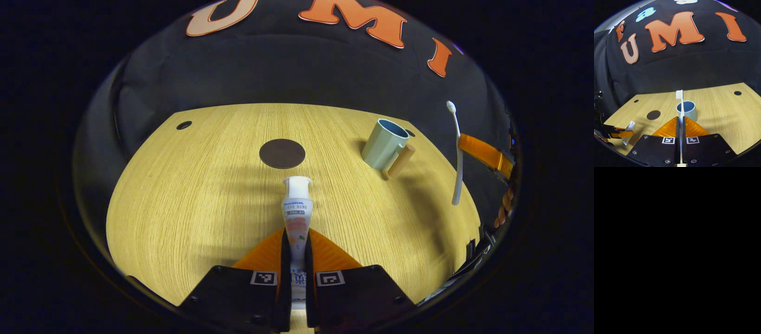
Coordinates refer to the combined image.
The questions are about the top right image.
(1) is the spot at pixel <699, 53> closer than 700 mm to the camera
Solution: yep
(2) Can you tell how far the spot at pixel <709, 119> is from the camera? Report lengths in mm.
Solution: 264 mm from the camera.
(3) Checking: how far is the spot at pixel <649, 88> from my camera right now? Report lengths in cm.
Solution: I'd estimate 75 cm.
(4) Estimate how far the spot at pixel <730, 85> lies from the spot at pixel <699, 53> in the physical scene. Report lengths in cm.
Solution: The distance is about 36 cm.
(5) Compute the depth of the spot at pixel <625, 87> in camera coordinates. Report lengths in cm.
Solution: Looks like 85 cm.
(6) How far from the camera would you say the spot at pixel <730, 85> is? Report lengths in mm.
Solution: Roughly 466 mm from the viewpoint.
